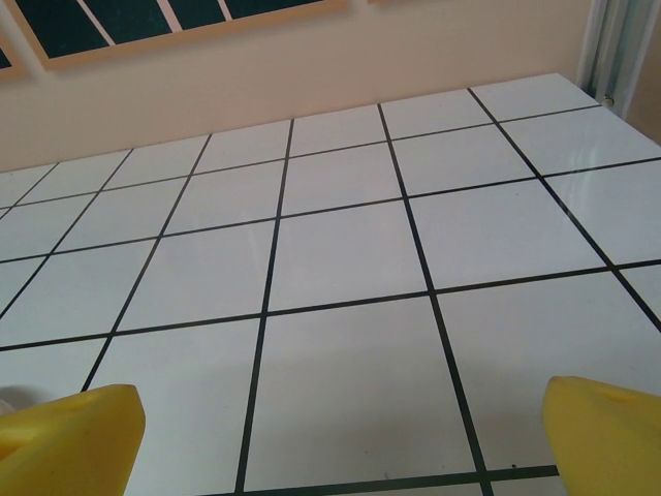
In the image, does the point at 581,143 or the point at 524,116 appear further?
the point at 524,116

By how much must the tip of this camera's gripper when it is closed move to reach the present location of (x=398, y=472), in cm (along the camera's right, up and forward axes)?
(2.6, -5.5, 7.2)

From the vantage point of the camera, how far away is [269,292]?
260 mm

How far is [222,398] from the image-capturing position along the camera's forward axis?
0.679 ft

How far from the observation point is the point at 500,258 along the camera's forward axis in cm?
24.6

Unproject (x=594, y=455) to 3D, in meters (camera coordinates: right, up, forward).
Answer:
(0.049, -0.038, 0.075)

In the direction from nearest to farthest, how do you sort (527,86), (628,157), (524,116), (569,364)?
(569,364) < (628,157) < (524,116) < (527,86)

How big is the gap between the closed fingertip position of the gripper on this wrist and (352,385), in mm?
111

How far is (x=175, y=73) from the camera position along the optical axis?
44.2 centimetres

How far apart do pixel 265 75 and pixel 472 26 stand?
22.2 cm

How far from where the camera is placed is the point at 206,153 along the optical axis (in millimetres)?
445

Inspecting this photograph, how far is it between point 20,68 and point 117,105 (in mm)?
100

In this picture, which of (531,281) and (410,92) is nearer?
(531,281)

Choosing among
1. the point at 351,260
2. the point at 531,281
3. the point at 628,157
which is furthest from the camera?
the point at 628,157

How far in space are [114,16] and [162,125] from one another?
0.116m

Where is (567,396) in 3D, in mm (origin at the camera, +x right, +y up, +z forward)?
(49, -29, 83)

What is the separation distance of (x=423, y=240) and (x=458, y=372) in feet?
0.334

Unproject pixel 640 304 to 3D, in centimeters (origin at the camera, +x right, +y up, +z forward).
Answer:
(15.7, -2.6, 20.4)

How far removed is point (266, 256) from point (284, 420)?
0.410 ft

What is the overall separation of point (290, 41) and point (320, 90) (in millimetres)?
59

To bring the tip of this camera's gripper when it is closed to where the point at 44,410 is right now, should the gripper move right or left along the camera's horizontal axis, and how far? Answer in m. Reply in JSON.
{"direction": "left", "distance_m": 0.056}

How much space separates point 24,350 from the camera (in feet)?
0.851

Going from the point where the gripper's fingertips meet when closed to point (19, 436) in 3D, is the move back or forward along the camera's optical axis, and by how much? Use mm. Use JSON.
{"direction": "back", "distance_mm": 23}

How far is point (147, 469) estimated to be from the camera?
0.185 metres

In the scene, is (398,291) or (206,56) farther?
(206,56)

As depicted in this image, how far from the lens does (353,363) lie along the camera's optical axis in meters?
0.209

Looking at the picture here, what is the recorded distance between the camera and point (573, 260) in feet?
0.769
